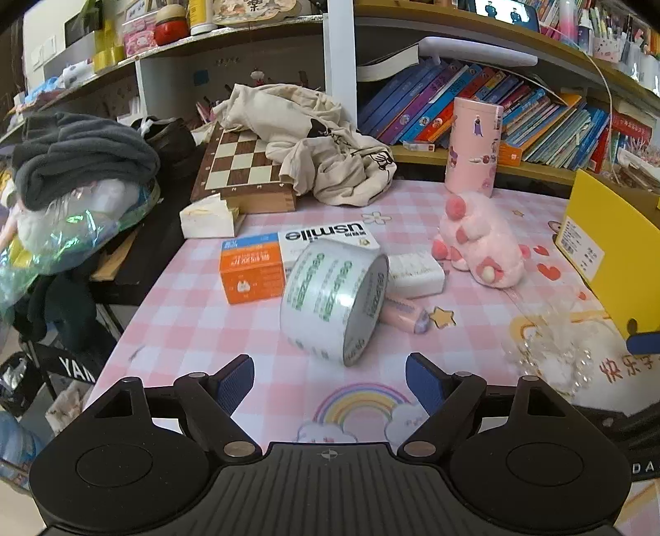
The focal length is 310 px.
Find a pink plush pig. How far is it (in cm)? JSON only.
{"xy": [475, 237], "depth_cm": 26.8}
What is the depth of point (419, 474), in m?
0.05
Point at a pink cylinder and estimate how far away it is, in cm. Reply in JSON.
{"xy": [475, 136], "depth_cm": 39.1}
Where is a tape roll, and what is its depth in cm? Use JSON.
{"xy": [333, 296], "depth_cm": 17.7}
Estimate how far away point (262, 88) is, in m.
0.42
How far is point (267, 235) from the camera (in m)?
0.29
